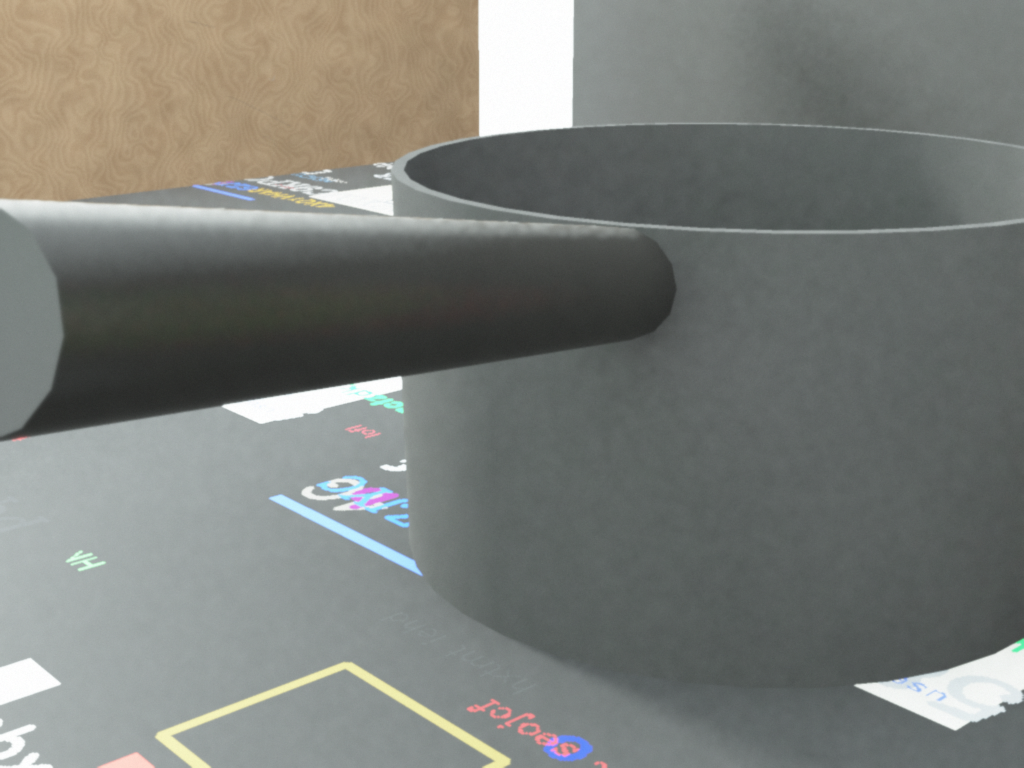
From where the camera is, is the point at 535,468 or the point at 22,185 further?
the point at 22,185

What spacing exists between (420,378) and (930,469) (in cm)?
11.4

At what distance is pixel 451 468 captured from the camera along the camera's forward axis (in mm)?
326

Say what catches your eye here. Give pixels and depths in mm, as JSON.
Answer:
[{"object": "pot", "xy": [648, 465], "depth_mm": 292}]

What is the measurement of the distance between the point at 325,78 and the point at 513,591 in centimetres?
69.4

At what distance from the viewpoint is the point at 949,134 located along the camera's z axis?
89.3cm

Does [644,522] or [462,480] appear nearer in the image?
[644,522]

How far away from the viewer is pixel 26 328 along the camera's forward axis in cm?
12.6

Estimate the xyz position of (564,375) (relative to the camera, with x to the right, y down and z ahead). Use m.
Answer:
(0.011, -0.002, 0.294)

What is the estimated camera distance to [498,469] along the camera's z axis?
312 millimetres

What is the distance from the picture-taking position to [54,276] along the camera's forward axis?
0.125 metres

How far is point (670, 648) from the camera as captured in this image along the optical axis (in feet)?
0.992

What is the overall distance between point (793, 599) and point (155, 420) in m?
0.245

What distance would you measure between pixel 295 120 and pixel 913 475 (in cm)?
72.0

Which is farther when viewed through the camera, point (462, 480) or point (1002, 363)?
point (462, 480)

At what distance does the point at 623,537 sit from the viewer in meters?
0.298

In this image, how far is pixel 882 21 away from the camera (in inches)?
35.94

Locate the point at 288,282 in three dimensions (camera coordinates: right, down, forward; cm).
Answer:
(-2.4, -1.1, 15.7)
